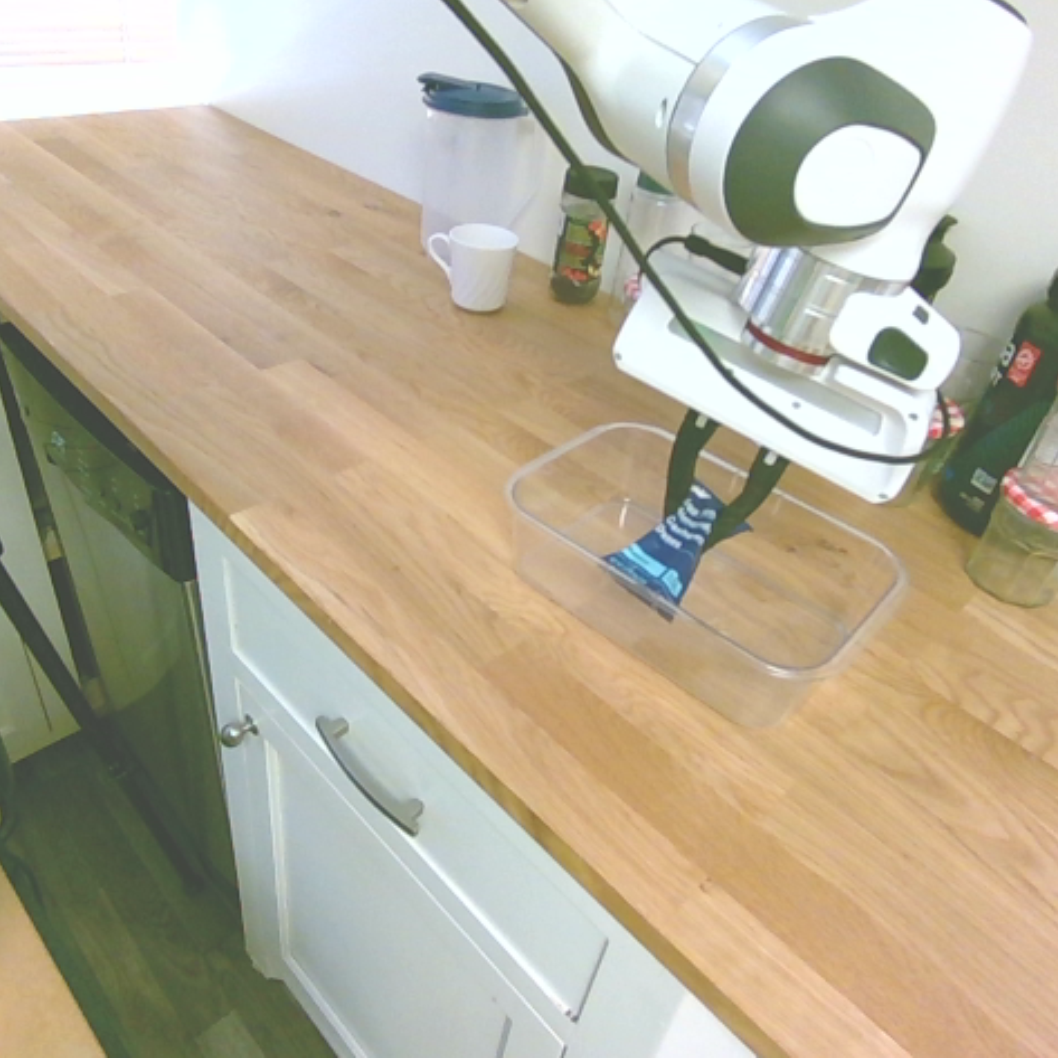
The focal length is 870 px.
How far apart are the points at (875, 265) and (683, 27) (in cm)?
15.5
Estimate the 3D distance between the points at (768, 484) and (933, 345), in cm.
13.2
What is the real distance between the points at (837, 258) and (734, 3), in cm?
13.4
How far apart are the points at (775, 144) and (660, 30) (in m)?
0.099
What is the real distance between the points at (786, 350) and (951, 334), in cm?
9.0
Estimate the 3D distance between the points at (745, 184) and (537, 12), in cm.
13.2
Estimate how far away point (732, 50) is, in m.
0.388
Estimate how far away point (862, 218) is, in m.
0.407
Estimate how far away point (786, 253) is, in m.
0.474
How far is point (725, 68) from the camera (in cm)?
38.6
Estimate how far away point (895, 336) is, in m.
0.466
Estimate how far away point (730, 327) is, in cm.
52.9
